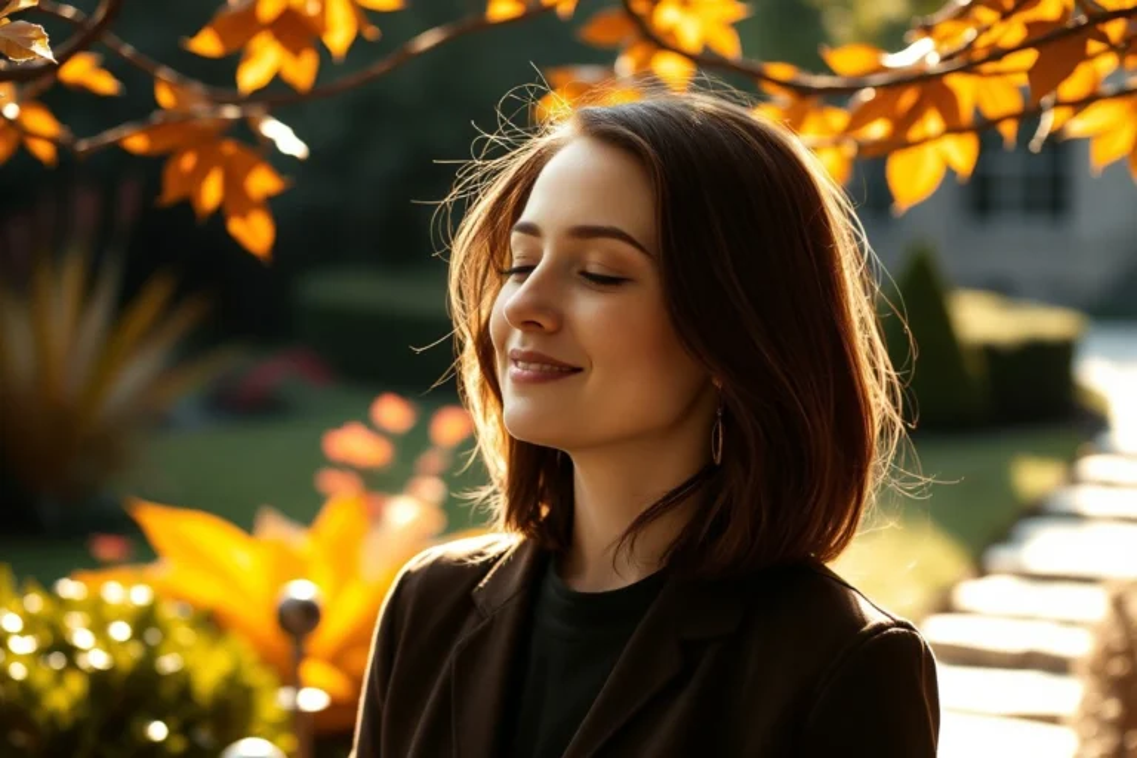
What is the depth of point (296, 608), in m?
4.062
